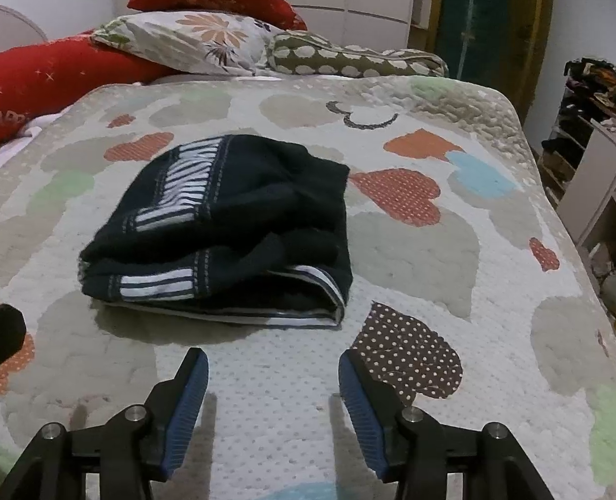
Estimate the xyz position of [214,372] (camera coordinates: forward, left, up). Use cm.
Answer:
(14.1, 4.8, -6.3)

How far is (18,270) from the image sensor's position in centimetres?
16.6

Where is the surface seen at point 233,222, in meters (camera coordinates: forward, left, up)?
(0.143, 0.035, 0.013)

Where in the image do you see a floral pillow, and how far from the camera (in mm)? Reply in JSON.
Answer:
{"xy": [200, 43], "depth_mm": 524}

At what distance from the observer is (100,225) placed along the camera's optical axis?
209mm

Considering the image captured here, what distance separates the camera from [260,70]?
0.60 m

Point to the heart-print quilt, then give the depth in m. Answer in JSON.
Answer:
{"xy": [427, 281], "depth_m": 0.201}

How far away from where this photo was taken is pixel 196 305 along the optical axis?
6.18 inches

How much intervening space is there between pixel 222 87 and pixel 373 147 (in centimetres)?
31.2

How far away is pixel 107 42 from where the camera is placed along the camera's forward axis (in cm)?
46.4

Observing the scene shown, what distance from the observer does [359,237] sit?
0.23m

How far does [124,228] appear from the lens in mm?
136

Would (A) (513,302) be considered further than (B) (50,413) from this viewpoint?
Yes

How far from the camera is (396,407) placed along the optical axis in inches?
3.11

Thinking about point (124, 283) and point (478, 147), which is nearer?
point (124, 283)

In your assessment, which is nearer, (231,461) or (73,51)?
(231,461)

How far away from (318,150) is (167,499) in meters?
0.33

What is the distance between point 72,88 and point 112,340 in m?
0.67

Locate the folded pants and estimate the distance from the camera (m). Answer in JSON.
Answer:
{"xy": [229, 227], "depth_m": 0.142}

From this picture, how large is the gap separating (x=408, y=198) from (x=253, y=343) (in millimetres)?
194
